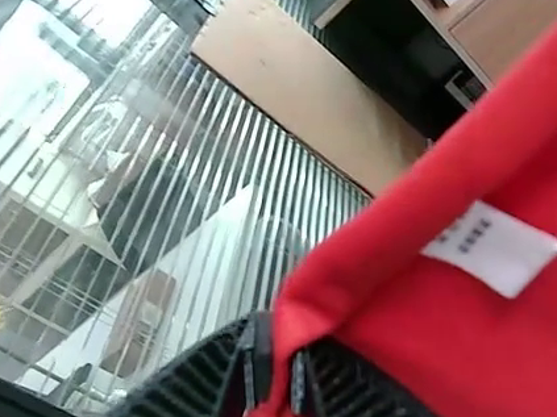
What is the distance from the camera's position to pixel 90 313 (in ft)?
2.838

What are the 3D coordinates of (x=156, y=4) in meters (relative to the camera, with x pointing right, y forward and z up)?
(-0.283, 1.428, 0.473)

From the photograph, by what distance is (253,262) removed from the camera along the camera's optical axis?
117.1 cm

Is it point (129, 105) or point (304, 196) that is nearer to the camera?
point (129, 105)

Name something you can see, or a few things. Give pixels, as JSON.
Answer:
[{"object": "small white label", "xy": [491, 246]}]

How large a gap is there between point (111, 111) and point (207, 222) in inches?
10.66

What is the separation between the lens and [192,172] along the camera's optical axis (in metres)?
1.196

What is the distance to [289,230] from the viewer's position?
131.2cm

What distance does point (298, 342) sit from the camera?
120 mm

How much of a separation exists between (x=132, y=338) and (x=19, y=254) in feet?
0.647

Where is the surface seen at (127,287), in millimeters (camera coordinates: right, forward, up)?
(-235, 934, -123)

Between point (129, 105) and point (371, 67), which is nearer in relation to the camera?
point (129, 105)

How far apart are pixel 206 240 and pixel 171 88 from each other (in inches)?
14.75

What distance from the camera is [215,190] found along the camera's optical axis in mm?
1216

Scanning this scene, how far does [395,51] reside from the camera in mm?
2186

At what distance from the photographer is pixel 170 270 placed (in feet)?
3.327

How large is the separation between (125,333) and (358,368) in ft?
2.715
